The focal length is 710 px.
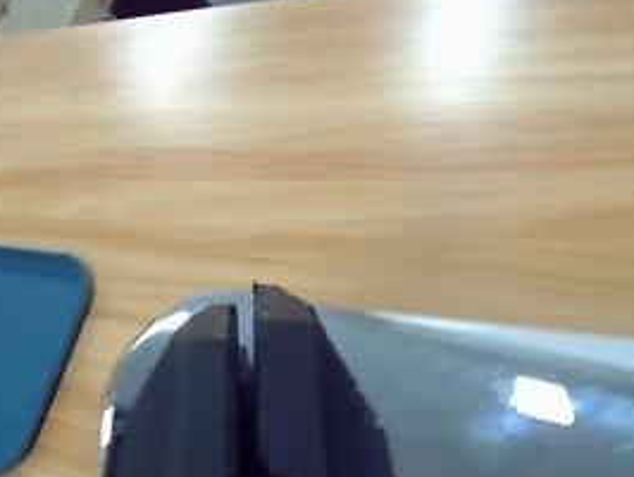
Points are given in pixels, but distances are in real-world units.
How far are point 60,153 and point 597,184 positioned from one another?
39.0 centimetres

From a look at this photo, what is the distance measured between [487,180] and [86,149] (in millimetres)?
310

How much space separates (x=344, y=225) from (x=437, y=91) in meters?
0.098

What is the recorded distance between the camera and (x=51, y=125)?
59.0cm

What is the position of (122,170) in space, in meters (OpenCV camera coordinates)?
(-0.144, -0.051, 0.530)

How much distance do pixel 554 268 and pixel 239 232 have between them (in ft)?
0.620

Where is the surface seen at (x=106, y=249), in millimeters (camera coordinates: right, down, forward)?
(-150, 6, 497)

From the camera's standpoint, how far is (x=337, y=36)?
0.513m

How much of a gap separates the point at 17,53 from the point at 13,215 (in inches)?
7.33

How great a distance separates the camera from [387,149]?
17.71 inches

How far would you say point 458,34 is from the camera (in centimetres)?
47.4

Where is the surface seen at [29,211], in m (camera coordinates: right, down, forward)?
(-0.225, -0.023, 0.549)

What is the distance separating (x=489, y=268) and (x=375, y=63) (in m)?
0.171

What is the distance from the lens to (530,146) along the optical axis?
16.35 inches

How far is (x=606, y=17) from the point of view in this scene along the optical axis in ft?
1.444

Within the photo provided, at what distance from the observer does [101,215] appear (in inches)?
20.25

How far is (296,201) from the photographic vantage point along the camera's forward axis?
1.492ft

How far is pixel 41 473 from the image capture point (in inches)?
16.52
